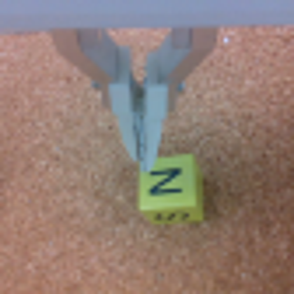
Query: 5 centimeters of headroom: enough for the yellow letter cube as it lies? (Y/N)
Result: Y
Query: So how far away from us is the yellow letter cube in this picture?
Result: About 21.4 centimeters
